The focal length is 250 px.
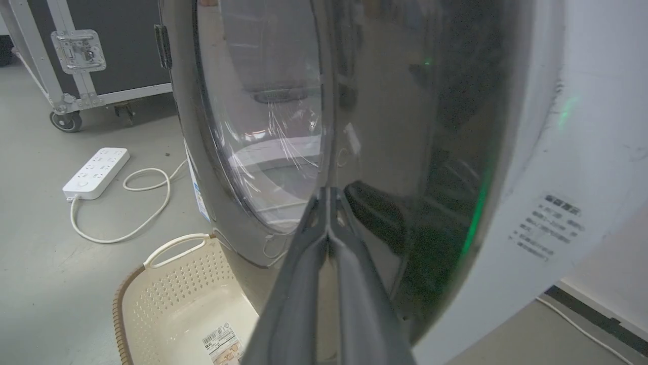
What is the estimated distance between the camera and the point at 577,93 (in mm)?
130

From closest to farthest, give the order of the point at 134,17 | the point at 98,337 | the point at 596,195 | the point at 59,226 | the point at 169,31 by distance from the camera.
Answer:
the point at 596,195
the point at 169,31
the point at 98,337
the point at 59,226
the point at 134,17

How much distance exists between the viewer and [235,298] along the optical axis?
1.813ft

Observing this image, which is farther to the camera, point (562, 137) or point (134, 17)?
point (134, 17)

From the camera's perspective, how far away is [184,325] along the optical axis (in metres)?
0.49

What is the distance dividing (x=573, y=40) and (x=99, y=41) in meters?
1.16

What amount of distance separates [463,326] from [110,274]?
706mm

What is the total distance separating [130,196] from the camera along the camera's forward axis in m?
0.74

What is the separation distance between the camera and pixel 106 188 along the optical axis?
753 millimetres

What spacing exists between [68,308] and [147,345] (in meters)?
0.24

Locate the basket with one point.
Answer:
(172, 248)

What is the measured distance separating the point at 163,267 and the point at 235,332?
0.20 m

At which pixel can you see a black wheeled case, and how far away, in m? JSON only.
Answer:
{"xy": [102, 50], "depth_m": 0.800}

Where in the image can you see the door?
(405, 152)

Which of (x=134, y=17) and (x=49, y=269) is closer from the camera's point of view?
(x=49, y=269)

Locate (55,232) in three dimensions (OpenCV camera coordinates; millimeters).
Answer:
(-693, 133, 608)

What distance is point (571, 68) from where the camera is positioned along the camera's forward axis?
0.419 feet

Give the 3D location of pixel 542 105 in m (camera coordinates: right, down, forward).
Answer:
(0.132, -0.046, 0.144)

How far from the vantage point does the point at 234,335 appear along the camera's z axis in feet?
1.62

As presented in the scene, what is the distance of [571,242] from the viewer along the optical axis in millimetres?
155
